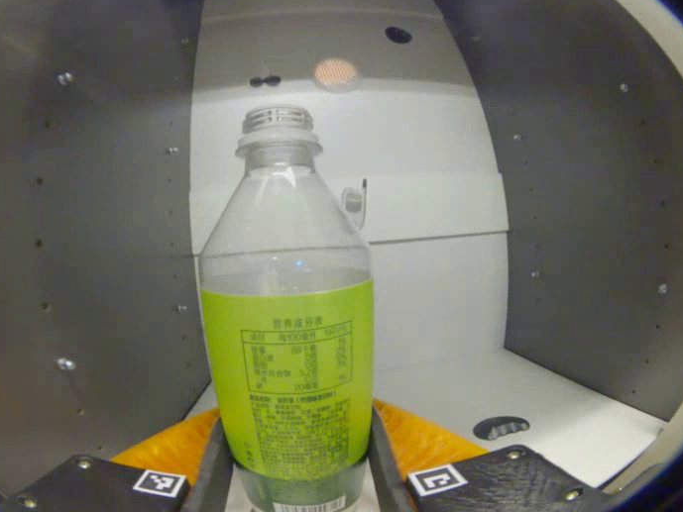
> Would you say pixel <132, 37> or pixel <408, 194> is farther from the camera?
That would be pixel <408, 194>.
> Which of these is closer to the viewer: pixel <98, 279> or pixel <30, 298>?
Pixel <30, 298> is the nearer one.
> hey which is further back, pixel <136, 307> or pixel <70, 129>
Pixel <136, 307>, I'd say.
